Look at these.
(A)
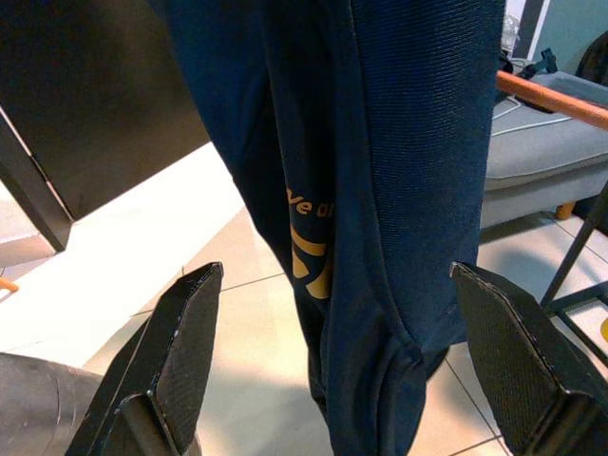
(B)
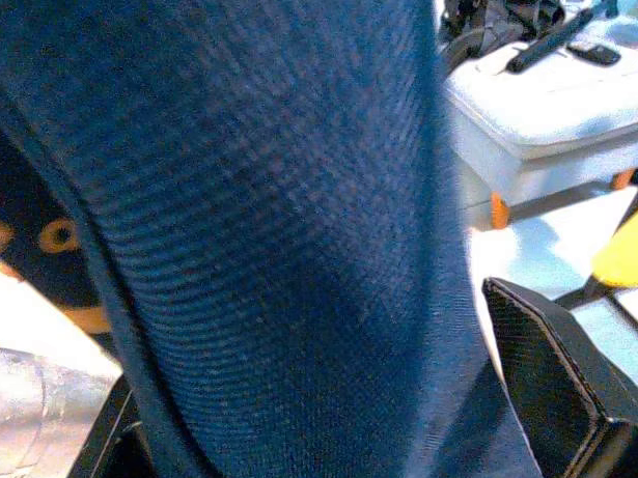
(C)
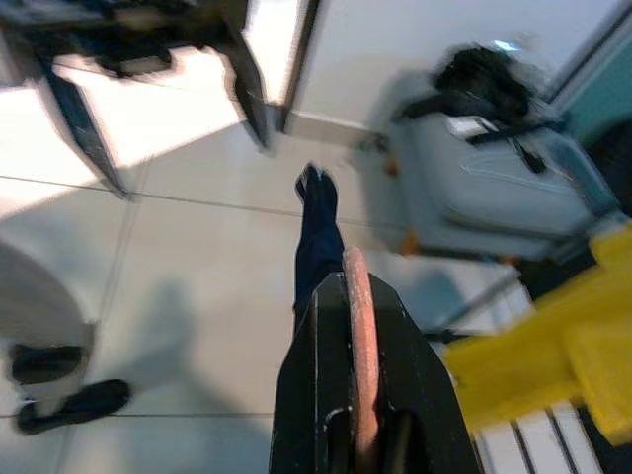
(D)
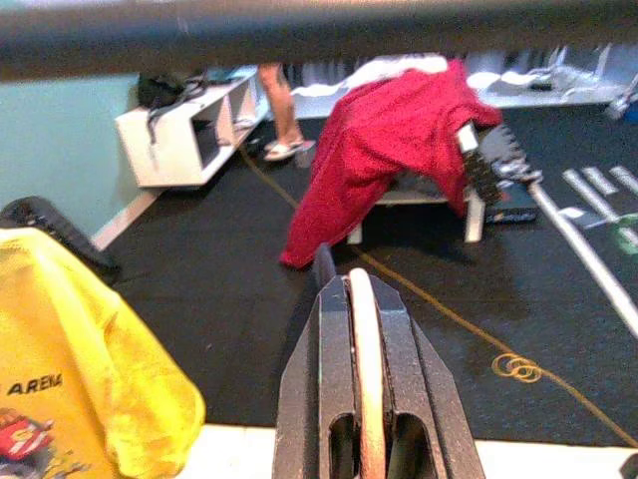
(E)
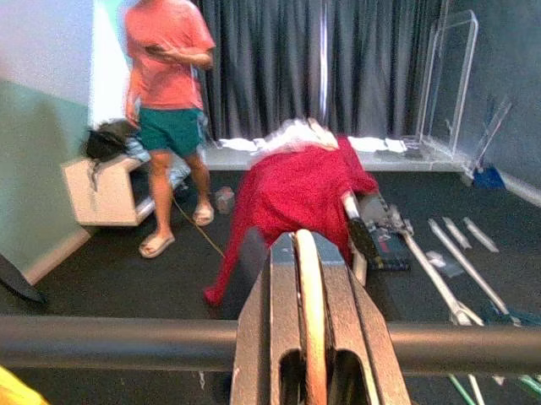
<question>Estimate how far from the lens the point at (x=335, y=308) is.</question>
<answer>0.075 metres</answer>
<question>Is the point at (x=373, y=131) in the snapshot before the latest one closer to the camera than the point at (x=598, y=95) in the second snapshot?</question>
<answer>nope</answer>
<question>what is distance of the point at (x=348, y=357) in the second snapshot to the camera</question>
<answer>0.064 metres</answer>
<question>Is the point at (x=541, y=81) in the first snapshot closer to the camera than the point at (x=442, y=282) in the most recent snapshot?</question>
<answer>yep</answer>
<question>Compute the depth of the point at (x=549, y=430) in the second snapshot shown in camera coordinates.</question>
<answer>0.076 metres</answer>
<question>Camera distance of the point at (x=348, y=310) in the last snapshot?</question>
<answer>0.075 metres</answer>
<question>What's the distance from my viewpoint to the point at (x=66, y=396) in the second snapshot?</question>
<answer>0.317 metres</answer>
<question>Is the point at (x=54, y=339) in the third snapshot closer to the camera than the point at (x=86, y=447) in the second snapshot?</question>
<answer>nope</answer>
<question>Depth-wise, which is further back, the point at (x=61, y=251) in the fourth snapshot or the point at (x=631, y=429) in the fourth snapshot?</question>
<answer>the point at (x=631, y=429) in the fourth snapshot</answer>
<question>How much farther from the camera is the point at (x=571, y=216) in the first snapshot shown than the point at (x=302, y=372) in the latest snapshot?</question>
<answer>1.049 metres</answer>
